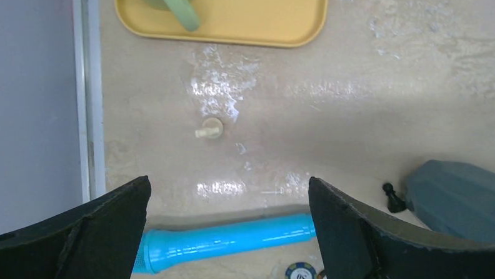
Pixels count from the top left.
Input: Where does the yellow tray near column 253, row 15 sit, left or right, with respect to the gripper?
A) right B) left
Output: A
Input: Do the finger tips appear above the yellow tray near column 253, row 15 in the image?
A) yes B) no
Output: B
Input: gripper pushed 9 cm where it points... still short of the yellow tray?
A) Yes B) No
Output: A
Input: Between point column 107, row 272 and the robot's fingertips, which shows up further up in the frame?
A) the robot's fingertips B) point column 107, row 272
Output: A
